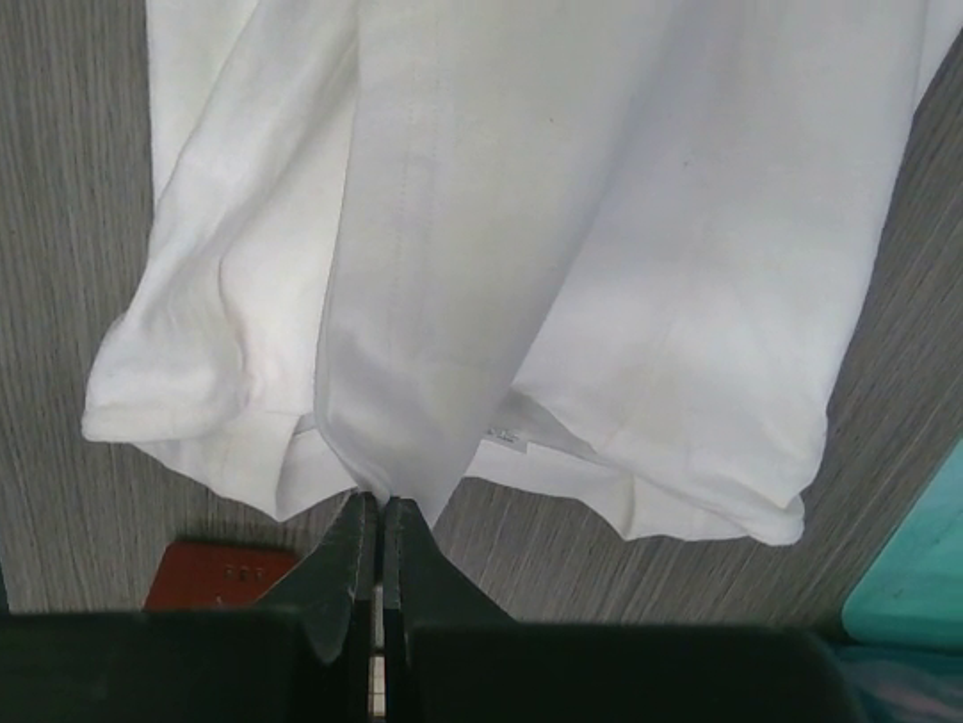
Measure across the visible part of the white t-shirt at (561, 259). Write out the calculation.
Real span: about 22.0 cm
Edges: (150, 244), (870, 271)
Span in pixels = sqrt((870 - 150)^2 + (271 - 244)^2) = 721 px
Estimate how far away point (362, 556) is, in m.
0.105
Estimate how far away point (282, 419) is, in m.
0.266
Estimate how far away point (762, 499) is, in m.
0.250
